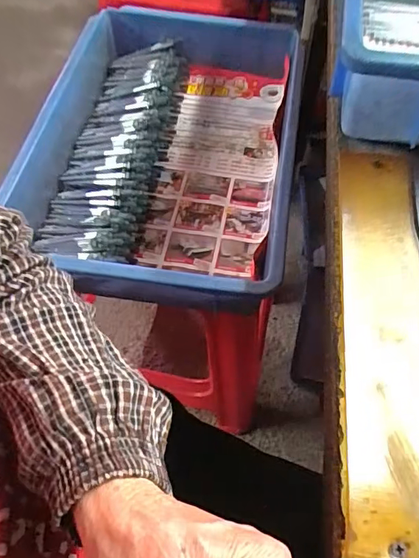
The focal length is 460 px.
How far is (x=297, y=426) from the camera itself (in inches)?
34.31

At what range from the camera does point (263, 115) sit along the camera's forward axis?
2.089 feet

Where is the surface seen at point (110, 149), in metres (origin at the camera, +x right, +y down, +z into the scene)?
(-0.120, -0.155, 0.561)

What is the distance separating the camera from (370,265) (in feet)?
1.02

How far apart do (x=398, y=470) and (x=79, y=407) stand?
0.17m

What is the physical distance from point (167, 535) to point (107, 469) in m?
0.04

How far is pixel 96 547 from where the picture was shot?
0.588 feet

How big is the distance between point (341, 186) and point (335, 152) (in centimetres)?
4.7

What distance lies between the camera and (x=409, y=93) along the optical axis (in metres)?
0.32

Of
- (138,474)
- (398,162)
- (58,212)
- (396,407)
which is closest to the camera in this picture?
(138,474)

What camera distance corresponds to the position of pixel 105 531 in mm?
181

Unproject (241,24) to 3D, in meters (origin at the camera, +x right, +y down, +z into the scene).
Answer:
(0.043, -0.332, 0.615)

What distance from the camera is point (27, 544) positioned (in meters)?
0.26

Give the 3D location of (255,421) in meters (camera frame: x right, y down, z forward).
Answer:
(0.093, 0.285, 0.893)

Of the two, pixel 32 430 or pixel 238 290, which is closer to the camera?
pixel 32 430

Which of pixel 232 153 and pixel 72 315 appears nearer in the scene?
pixel 72 315

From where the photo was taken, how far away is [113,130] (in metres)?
0.58

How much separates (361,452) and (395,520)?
36 millimetres

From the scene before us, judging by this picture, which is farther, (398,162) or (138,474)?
(398,162)

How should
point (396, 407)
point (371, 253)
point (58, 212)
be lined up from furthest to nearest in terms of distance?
point (58, 212)
point (371, 253)
point (396, 407)

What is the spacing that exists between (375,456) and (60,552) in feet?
0.67

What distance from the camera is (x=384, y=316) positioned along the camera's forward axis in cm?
28.9

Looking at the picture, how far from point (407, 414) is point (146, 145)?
0.42m
